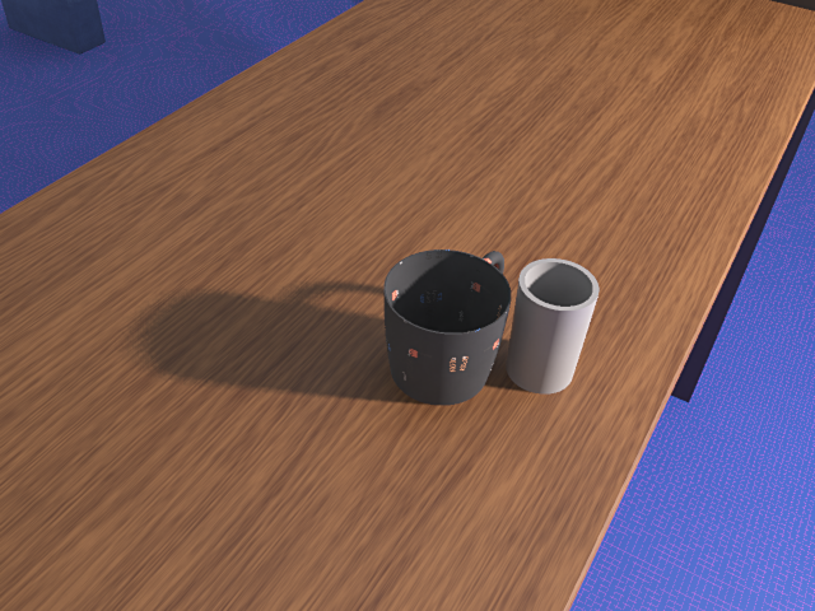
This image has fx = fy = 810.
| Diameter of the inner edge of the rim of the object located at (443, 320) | 88 millimetres |
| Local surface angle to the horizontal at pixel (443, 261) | 88 deg |
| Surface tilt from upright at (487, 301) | 4 deg |
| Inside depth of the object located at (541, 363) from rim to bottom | 86 millimetres |
